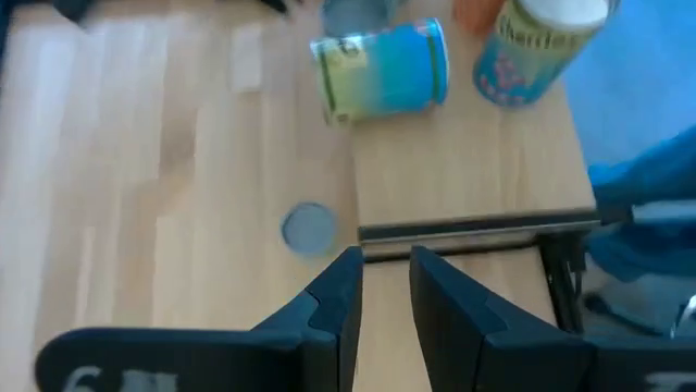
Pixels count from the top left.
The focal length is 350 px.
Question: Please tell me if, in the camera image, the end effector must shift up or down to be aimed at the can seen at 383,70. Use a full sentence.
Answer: In the wrist camera frame, the gripper points at the can seen at 383,70 by going up.

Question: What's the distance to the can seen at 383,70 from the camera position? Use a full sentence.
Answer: From the viewpoint of this photo, the can seen at 383,70 is 0.262 metres away.

